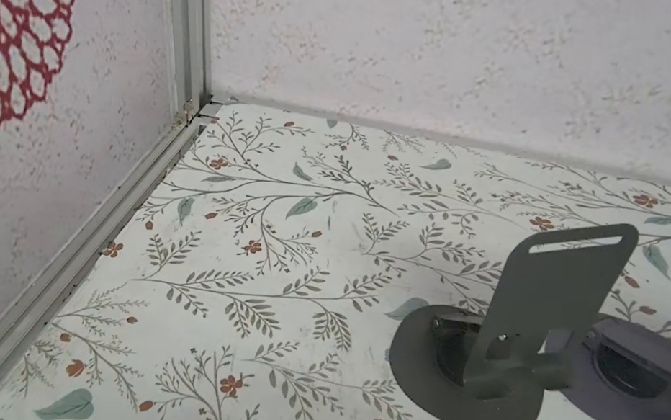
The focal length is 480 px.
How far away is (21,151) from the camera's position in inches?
12.65

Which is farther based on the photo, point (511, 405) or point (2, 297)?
point (2, 297)

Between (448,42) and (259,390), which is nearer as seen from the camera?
(259,390)

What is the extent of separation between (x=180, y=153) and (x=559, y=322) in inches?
13.80

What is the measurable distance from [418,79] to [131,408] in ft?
1.321

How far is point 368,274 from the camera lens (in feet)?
1.174

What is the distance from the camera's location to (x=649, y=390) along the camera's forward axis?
31.6 cm

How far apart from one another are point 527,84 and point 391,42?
12.5cm

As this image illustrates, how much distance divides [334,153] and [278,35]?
146 millimetres

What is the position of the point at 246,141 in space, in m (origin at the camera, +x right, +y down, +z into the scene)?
(-0.088, -0.061, 0.466)

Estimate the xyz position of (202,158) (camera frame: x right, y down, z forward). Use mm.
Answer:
(-124, -45, 436)

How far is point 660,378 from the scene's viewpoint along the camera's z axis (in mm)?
315

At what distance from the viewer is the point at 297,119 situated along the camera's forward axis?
506 mm

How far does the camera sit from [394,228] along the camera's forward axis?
39.9cm

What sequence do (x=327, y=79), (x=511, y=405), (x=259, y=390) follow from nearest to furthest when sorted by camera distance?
1. (x=259, y=390)
2. (x=511, y=405)
3. (x=327, y=79)

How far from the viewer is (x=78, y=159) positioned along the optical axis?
1.278 ft

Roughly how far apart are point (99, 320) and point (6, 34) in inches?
7.49

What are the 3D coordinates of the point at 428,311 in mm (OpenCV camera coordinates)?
(56, 64, 339)

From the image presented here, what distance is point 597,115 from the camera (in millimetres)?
518

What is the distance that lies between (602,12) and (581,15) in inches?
0.53

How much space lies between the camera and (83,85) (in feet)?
1.251

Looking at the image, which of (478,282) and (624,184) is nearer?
(478,282)

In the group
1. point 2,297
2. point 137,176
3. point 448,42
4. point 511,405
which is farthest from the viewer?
point 448,42
